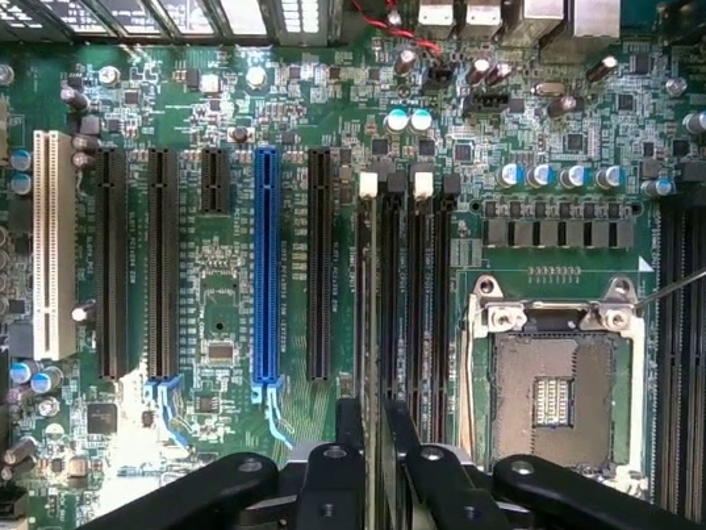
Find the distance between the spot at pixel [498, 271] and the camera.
I'd say 0.211 m.
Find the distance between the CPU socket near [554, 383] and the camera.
I'd say 0.213 m.
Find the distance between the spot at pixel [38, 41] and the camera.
I'd say 0.196 m.
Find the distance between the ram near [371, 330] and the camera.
I'd say 0.208 m.
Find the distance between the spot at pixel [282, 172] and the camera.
I'd say 0.205 m.
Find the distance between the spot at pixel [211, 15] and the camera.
I'd say 0.179 m.
